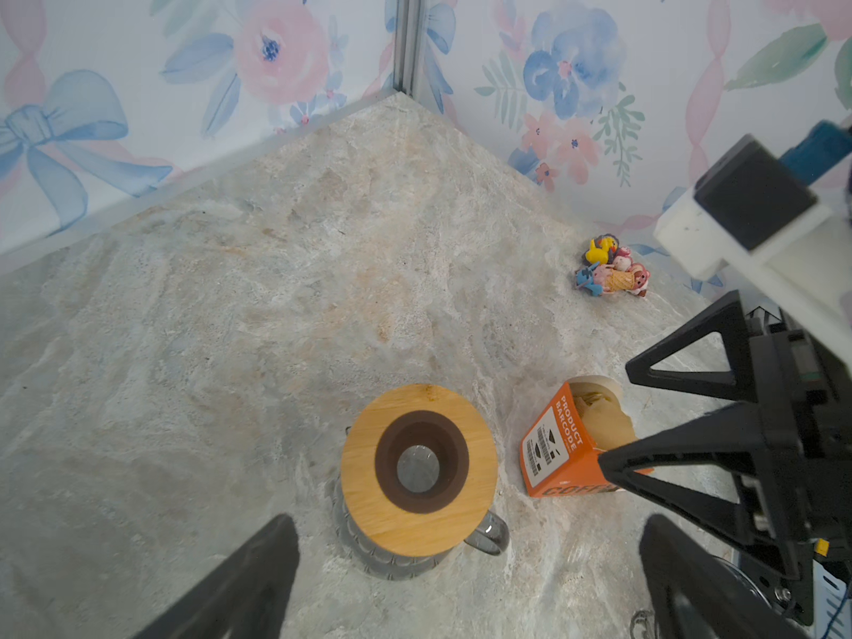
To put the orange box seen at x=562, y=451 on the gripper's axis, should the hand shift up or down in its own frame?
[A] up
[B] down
B

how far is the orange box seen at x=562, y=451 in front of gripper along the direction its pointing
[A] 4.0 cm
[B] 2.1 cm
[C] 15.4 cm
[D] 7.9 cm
C

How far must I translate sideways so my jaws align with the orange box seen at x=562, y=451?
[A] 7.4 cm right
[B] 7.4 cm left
A

